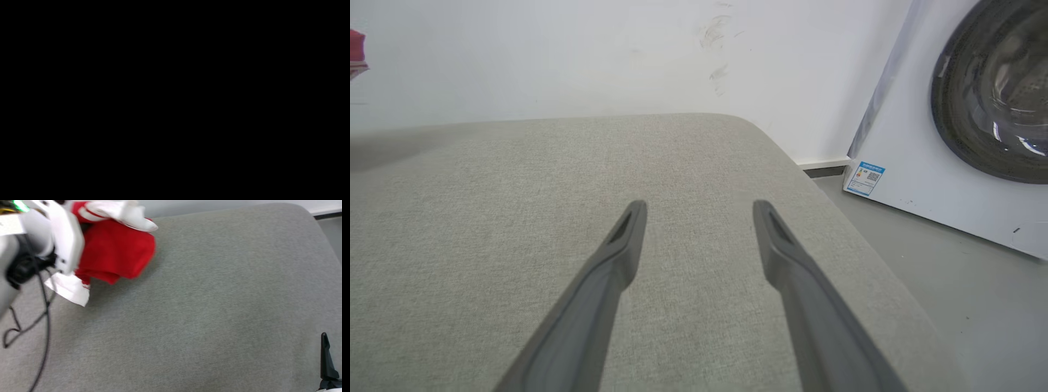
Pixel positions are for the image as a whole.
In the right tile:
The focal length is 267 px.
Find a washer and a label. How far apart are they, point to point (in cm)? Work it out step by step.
Washer: pixel (917, 164), depth ≈ 74.1 cm
Label: pixel (864, 177), depth ≈ 83.5 cm
Gap across the image ≈ 10.1 cm
Depth gap = 83.5 − 74.1 = 9.4 cm
Distance = √(gap across the image² + depth gap²) = √(10.1² + 9.4²) = 13.8 cm
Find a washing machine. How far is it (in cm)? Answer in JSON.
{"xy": [977, 109], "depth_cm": 60.6}
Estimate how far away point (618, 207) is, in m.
0.27
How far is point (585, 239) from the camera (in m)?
0.23
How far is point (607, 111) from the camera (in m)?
0.66
